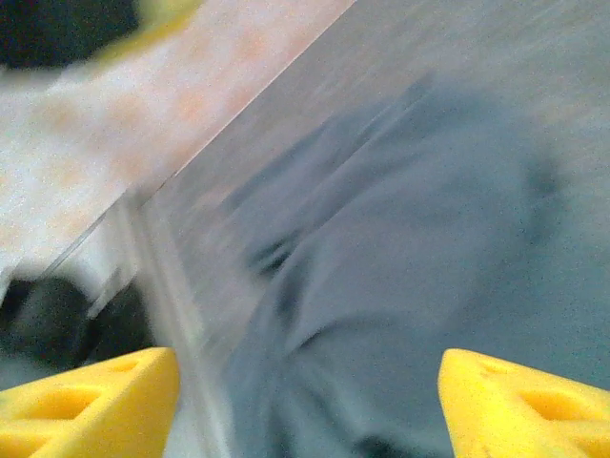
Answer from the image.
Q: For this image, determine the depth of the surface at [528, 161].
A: 12 in, roughly.
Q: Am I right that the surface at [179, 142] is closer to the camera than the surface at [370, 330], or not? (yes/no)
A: No
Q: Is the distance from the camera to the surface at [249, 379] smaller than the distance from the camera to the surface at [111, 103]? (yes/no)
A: Yes
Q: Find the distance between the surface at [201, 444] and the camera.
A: 13 in from the camera.
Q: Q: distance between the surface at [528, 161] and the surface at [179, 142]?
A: The distance is about 21 in.
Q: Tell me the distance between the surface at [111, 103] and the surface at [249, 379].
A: It comes to 18 in.
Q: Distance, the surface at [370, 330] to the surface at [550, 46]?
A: Estimated: 12 in.
